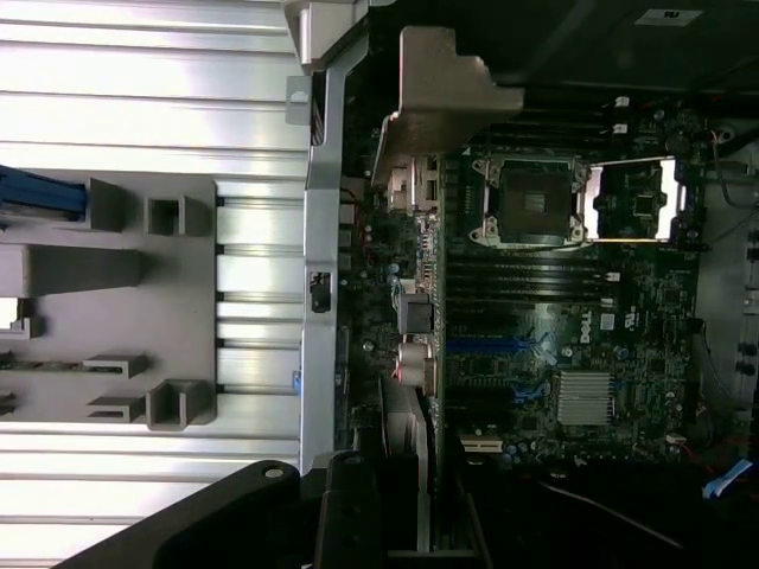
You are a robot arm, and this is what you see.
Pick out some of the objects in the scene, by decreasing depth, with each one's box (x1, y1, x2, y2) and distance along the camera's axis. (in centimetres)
green computer motherboard: [428, 148, 702, 463], 38.5 cm
silver heatsink: [557, 371, 612, 426], 38.3 cm
blue plastic part: [514, 383, 547, 404], 38.3 cm
blue plastic part: [446, 338, 537, 353], 38.2 cm
blue plastic part: [0, 166, 88, 219], 33.8 cm
blue plastic part: [703, 459, 753, 499], 30.2 cm

